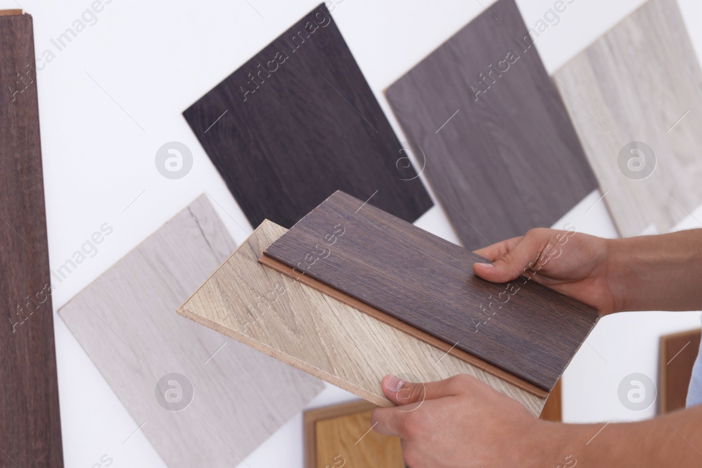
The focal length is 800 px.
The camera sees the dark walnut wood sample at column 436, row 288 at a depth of twenty-four inches.
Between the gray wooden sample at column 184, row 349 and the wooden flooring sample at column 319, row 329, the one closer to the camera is the wooden flooring sample.
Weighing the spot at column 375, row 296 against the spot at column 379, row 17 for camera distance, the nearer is the spot at column 375, row 296.
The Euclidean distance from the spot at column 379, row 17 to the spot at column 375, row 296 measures seventeen inches.
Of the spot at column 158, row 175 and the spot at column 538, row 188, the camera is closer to the spot at column 158, row 175.
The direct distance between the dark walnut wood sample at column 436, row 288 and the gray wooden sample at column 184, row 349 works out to thirteen inches.
